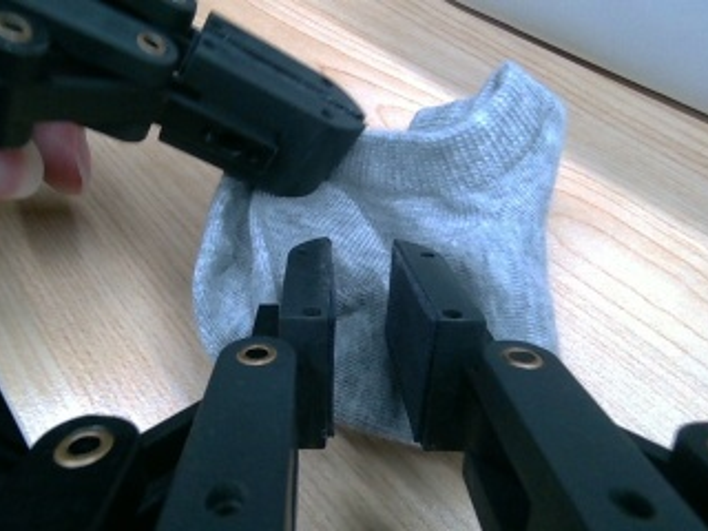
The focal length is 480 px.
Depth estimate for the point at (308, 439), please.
7.8 cm

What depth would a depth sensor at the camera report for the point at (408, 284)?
8.3 cm

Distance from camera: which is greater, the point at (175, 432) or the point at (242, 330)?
the point at (242, 330)

